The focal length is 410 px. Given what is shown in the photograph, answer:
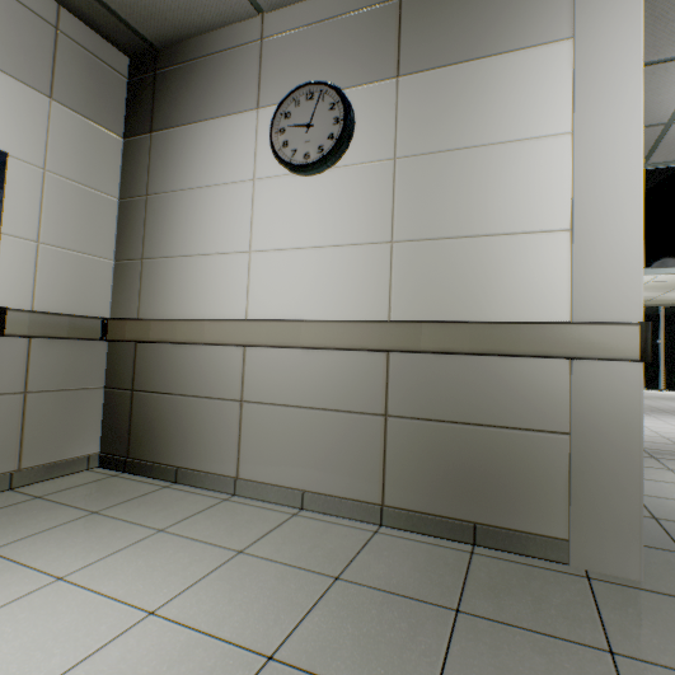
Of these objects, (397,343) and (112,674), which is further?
(397,343)

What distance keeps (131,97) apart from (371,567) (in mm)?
3797

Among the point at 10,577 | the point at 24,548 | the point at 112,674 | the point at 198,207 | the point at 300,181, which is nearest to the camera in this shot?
the point at 112,674

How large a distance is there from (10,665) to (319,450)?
151cm

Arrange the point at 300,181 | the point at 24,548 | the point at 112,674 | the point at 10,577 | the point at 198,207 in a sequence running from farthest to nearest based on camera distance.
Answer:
1. the point at 198,207
2. the point at 300,181
3. the point at 24,548
4. the point at 10,577
5. the point at 112,674

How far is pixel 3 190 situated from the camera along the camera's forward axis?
2588 mm

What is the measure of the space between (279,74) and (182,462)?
2.75 meters

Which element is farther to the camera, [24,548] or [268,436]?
[268,436]

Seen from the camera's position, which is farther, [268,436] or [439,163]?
[268,436]

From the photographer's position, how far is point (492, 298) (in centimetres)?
210

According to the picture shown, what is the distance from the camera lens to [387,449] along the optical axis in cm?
230

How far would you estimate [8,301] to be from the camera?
2666 millimetres

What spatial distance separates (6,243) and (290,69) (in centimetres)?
214

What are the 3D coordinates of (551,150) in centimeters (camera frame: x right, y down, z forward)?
(110, -96, 202)

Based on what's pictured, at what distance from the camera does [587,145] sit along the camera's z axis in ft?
6.32

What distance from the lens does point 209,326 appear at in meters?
2.81

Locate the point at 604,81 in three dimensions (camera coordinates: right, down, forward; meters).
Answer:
(1.31, -1.25, 1.91)

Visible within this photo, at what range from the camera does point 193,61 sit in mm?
3073

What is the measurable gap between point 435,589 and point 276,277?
6.27 ft

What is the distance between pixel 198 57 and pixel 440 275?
252 cm

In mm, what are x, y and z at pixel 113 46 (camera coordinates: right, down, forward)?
(-1757, -2299, 3240)

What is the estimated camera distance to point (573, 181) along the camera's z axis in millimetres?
1946

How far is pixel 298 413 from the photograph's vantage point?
2553 mm
